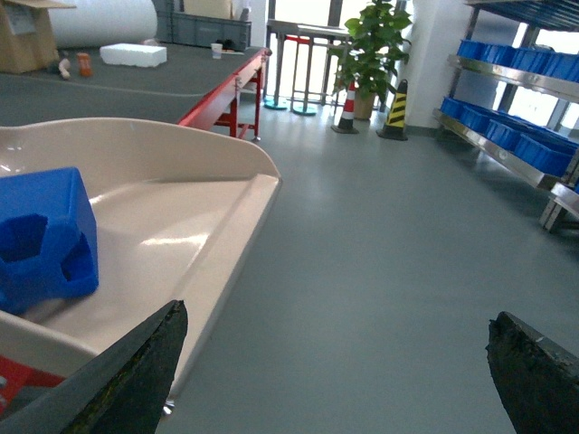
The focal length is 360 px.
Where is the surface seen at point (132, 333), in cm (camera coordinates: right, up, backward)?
(-3.7, -2.5, -8.1)

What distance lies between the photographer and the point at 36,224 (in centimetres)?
19.1

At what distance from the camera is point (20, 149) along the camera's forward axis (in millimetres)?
260

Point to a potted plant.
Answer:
(372,45)

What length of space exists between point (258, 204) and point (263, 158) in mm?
62

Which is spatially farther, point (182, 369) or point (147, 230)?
point (147, 230)

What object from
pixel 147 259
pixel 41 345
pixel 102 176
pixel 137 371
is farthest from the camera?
pixel 102 176

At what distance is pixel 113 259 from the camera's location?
0.778ft

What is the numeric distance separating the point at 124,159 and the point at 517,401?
31.2 cm

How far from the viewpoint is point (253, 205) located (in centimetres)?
28.5

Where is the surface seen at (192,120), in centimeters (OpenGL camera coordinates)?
(-32.6, 32.7, -113.3)

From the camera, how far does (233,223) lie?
0.856 ft

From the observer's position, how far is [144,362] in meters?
0.077

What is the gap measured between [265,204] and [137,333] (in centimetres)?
21.4

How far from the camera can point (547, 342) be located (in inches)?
3.26

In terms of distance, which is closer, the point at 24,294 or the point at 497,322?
the point at 497,322

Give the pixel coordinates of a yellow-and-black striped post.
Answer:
(396, 109)

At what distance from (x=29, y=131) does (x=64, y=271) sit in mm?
134

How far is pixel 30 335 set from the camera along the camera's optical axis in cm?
14.0
